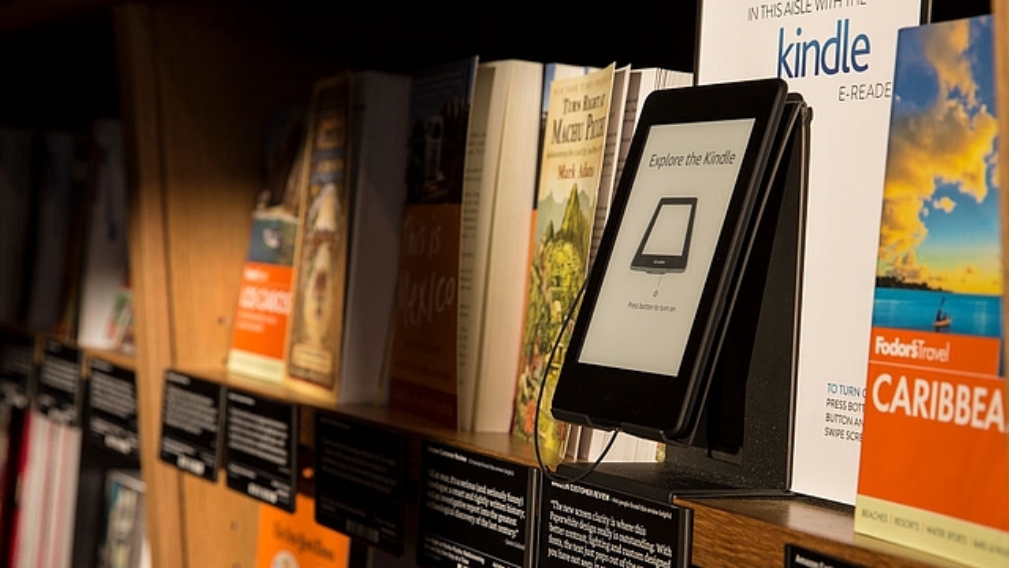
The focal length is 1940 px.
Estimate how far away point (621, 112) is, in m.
1.006
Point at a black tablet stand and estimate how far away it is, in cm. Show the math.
Location: (744, 366)
Edges: (697, 493), (811, 111)
Span in the image = √((811 - 697)² + (493 - 111)²) = 399 px
Actual span ≈ 18.4 cm
Depth = focal length × actual span / span in the image = 1940 × 18.4 / 399 = 89.5 cm
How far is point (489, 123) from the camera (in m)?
1.123
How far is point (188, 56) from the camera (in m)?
1.471
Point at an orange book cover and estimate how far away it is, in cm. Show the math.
Location: (271, 257)
Edges: (253, 377), (290, 112)
Span in the image = √((290 - 253)² + (377 - 112)²) = 268 px
Actual span ≈ 19.5 cm
Depth = focal length × actual span / span in the image = 1940 × 19.5 / 268 = 141.2 cm
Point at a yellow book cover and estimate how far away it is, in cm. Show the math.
Location: (322, 242)
Edges: (312, 387), (331, 78)
Span in the image = √((331 - 312)² + (387 - 78)²) = 310 px
Actual span ≈ 20.8 cm
Depth = focal length × actual span / span in the image = 1940 × 20.8 / 310 = 130.2 cm
